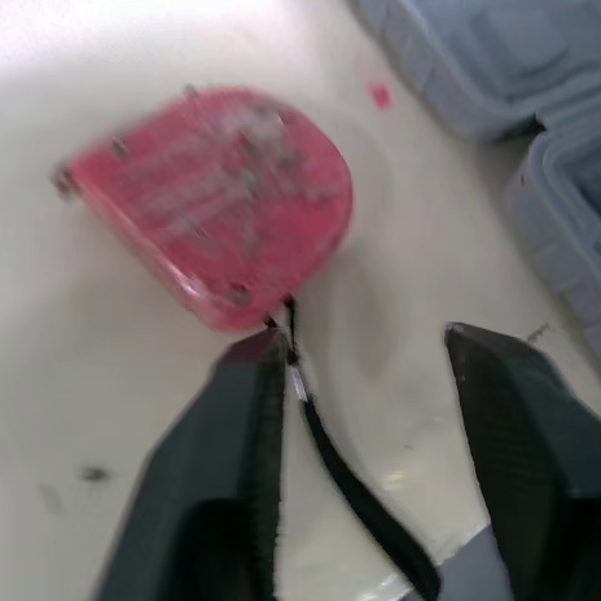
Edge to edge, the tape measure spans 0.054 m.
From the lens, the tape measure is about 0.118 m away.
